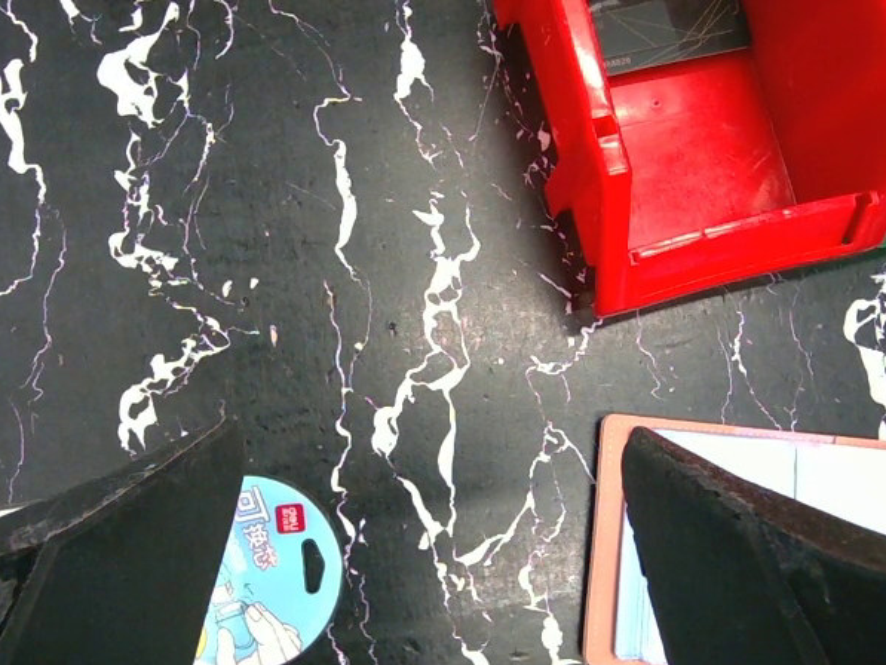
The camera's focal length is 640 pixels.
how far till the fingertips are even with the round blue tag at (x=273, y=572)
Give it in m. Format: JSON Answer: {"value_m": 0.021}
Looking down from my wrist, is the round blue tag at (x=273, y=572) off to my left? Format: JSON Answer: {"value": true}
